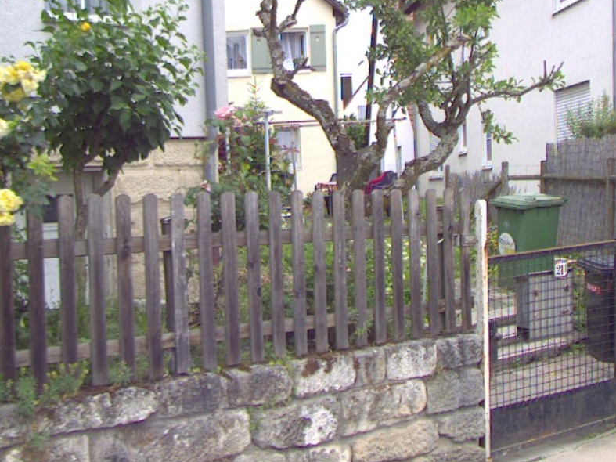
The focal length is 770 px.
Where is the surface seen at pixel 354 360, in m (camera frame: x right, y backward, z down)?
(0.23, -4.03, 0.65)

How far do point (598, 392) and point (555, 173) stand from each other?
534 cm

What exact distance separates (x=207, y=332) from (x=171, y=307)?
22cm

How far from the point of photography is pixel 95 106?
474 cm

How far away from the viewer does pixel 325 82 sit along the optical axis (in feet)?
62.2

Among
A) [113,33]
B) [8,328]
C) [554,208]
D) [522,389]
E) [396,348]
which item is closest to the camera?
[8,328]

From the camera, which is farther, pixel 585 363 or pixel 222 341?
pixel 585 363

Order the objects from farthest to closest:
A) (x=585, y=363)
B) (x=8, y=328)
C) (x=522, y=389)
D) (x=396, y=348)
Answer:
(x=585, y=363) > (x=522, y=389) > (x=396, y=348) > (x=8, y=328)

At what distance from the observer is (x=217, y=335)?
3.69 metres

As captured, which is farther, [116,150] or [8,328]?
[116,150]

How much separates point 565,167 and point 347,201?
674cm

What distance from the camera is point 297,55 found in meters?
5.50

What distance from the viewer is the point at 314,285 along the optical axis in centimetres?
403

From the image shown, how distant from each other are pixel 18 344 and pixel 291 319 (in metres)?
1.32

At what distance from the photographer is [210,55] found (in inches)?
279

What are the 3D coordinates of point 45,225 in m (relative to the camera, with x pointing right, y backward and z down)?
(-1.10, -3.14, -0.02)

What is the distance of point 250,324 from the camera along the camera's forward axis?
3.77 meters

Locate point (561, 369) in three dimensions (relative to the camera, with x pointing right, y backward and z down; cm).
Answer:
(220, -697, 116)

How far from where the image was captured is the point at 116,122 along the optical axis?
4632 mm

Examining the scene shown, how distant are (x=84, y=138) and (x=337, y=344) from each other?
7.00 feet

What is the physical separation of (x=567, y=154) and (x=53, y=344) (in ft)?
25.9

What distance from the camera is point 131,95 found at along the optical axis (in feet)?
15.0

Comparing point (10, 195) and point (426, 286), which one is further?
point (426, 286)
